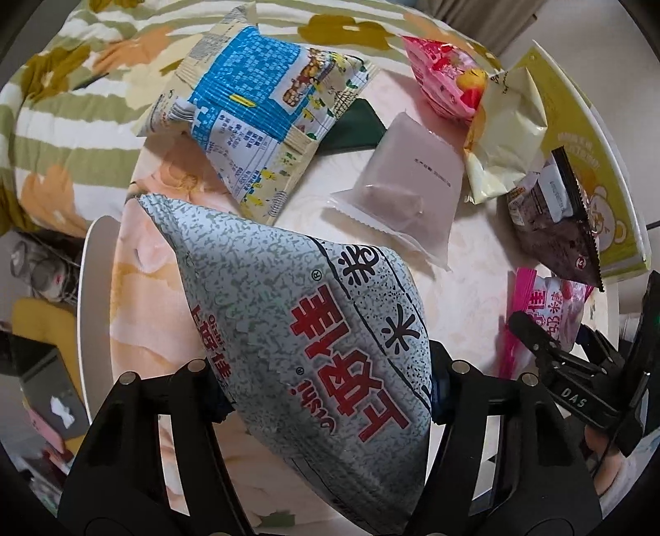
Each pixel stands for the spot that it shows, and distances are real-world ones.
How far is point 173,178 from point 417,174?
0.15 metres

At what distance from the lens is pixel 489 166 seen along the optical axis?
0.477 ft

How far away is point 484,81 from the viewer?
0.15m

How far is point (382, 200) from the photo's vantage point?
13.4 centimetres

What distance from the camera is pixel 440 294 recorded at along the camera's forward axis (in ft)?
0.52

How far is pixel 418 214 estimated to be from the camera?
0.14 m

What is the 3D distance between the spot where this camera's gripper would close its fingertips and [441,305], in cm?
8.0

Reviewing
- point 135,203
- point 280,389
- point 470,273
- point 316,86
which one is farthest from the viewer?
point 470,273

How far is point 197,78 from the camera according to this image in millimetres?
80

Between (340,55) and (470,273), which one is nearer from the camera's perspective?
(340,55)

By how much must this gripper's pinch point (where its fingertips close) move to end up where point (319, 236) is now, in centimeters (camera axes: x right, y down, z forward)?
(-0.6, -4.4, 1.8)

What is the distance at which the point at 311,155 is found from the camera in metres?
0.13

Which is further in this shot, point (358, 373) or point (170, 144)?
point (170, 144)

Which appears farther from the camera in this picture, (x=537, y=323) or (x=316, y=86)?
(x=537, y=323)

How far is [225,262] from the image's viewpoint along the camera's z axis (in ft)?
0.19

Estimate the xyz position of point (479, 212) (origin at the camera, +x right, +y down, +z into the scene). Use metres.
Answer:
(0.128, -0.034, 0.189)

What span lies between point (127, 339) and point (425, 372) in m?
0.15

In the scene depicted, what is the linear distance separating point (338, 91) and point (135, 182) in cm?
13.5

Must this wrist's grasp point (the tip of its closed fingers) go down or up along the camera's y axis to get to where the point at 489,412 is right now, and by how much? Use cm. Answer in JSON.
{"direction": "down", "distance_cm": 1.9}

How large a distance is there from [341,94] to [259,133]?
5.3 cm

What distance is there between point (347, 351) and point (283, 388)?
18 mm

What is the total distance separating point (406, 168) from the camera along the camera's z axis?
0.14 m

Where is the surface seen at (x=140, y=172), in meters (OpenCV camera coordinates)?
(-0.123, -0.052, 0.126)

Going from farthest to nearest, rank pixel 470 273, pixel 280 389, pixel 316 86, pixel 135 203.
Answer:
pixel 470 273
pixel 135 203
pixel 316 86
pixel 280 389

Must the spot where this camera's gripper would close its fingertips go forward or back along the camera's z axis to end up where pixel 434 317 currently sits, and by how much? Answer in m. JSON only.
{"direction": "forward", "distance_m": 0.023}

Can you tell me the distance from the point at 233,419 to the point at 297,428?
0.283ft

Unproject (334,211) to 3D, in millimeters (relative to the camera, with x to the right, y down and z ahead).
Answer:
(3, -25, 155)
